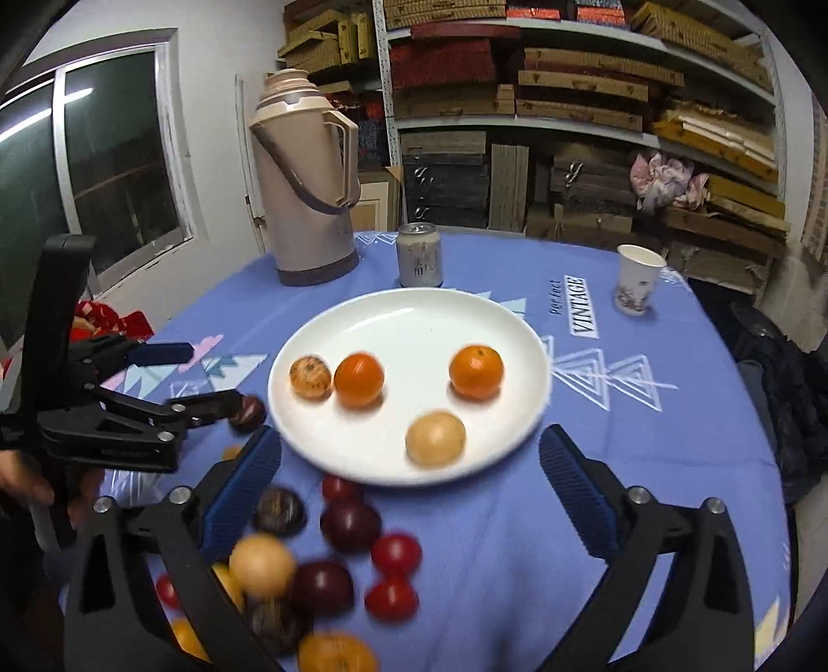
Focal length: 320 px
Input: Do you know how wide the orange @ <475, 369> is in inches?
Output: Close to 1.8 inches.
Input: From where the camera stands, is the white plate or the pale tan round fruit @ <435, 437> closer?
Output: Looks like the pale tan round fruit.
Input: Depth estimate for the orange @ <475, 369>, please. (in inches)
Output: That's 10.0 inches.
